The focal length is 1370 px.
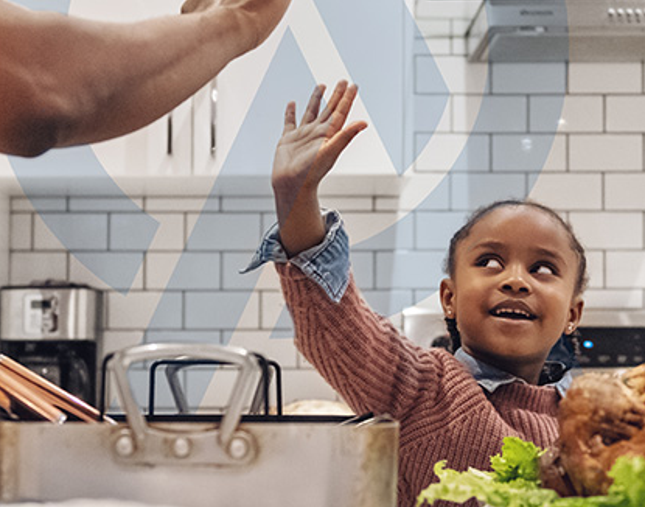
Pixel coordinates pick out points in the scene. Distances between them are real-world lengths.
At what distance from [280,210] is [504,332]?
416mm

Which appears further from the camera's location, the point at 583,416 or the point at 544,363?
the point at 544,363

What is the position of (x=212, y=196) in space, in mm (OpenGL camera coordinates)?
(-259, 133, -3206)

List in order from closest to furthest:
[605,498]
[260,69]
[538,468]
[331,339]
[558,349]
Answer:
1. [605,498]
2. [538,468]
3. [331,339]
4. [558,349]
5. [260,69]

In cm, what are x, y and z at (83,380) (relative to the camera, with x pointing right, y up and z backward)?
(-52, -27, -295)

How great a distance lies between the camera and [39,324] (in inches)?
115

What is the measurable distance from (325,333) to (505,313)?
0.30m

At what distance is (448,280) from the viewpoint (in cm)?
205

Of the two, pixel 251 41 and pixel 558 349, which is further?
pixel 558 349

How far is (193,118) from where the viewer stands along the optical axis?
9.14 ft

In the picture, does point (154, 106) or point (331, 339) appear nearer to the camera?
point (154, 106)

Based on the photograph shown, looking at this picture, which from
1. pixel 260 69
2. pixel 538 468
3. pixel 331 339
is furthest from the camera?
pixel 260 69

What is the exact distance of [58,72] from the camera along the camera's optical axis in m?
1.00

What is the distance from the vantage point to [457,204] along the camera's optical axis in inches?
128

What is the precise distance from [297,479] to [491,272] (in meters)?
1.13

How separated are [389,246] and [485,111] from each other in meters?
0.40

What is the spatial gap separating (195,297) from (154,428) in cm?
237

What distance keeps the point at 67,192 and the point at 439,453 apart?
1649mm

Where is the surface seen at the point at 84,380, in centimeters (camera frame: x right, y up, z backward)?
(-51, -27, -295)

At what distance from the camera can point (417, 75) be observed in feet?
10.8

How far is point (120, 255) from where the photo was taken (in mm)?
3205

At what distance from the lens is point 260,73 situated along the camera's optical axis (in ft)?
9.14

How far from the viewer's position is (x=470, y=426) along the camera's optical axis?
1723 mm
